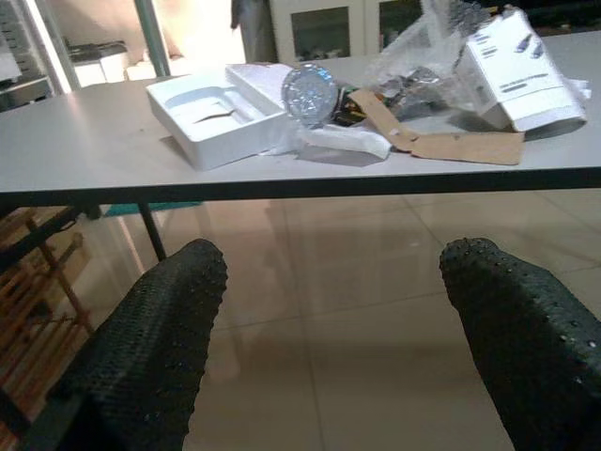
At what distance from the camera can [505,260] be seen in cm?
8.2

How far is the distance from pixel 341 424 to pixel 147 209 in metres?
0.752

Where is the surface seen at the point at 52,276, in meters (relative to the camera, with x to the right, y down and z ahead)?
(-0.651, 0.132, 0.996)

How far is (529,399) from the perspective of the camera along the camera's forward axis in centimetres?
6.6

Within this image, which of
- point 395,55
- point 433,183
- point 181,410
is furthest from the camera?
point 395,55

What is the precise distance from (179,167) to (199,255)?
299 mm

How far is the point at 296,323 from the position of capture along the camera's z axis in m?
1.084

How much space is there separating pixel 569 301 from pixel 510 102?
1.043 ft

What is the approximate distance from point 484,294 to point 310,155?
27.6cm

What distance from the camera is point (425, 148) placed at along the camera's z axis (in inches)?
13.09

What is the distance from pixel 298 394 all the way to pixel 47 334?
0.730m

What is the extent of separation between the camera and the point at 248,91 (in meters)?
0.420

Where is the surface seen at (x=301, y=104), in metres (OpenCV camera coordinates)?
(0.000, -0.112, 0.355)

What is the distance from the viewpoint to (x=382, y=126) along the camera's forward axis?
349 mm

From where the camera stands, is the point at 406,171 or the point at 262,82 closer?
the point at 406,171

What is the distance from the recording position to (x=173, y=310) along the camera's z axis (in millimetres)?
70

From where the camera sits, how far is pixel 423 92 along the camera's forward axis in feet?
1.319

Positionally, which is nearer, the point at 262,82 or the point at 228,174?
the point at 228,174

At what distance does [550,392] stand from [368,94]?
1.134 ft

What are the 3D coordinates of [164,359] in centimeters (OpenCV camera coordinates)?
(-2.3, 2.3, 6.5)

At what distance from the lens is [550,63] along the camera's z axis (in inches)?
13.72

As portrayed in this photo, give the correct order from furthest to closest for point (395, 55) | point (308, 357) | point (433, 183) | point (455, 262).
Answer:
point (308, 357) > point (395, 55) > point (433, 183) > point (455, 262)

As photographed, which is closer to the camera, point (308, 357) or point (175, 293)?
point (175, 293)
